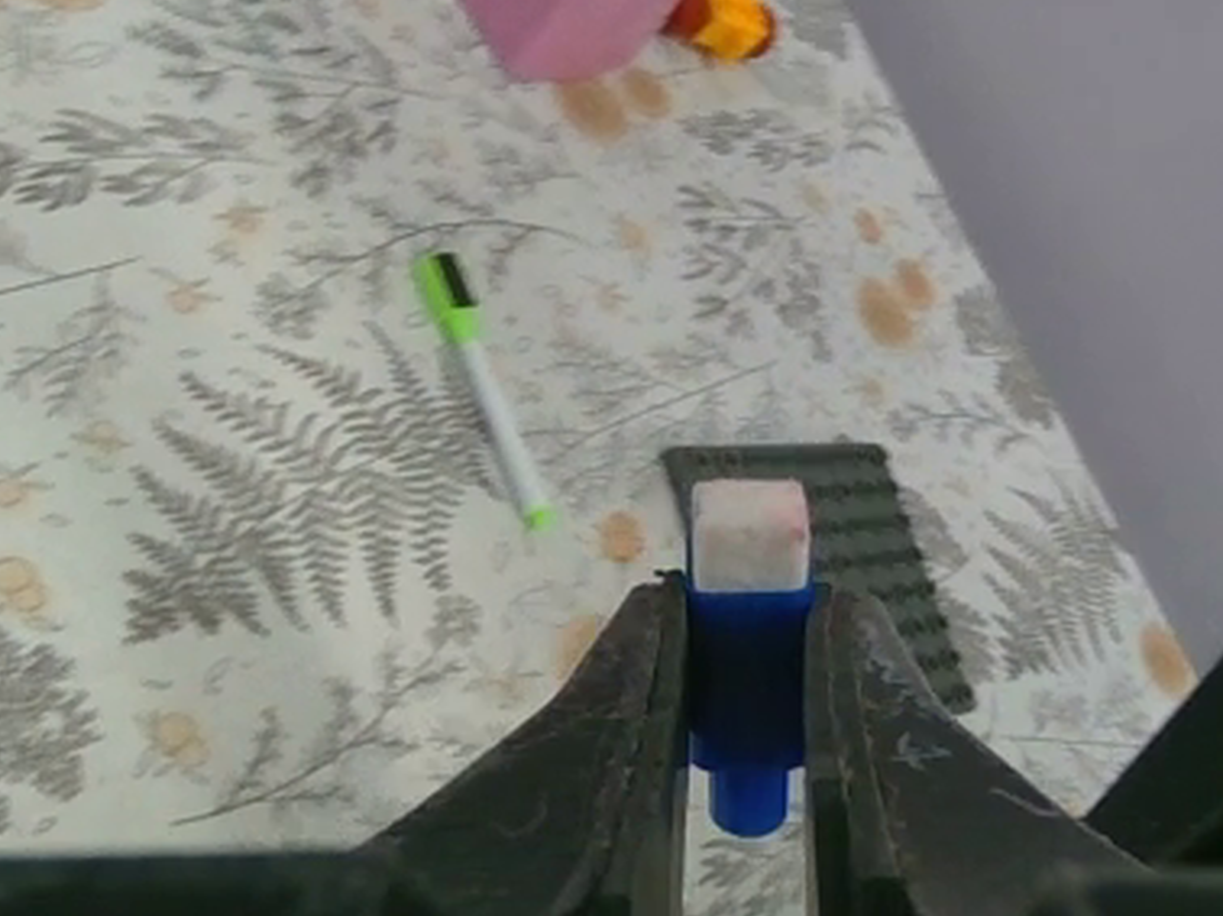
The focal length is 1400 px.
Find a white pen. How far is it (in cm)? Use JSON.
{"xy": [438, 273], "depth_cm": 50.2}
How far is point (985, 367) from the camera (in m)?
0.745
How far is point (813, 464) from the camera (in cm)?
60.2
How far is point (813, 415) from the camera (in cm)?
62.9
